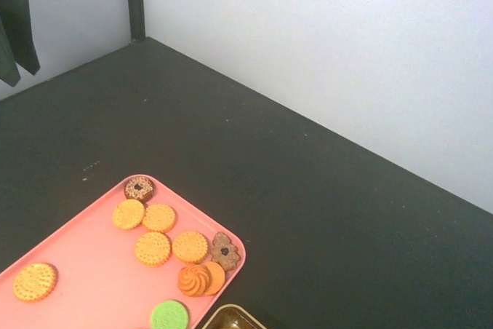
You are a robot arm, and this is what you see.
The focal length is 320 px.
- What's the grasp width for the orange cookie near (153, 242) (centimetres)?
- 4.5 cm.
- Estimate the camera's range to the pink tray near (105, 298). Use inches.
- 14.8 in.
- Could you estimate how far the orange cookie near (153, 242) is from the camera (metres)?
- 0.420 m.
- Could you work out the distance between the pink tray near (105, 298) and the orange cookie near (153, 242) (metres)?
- 0.090 m.
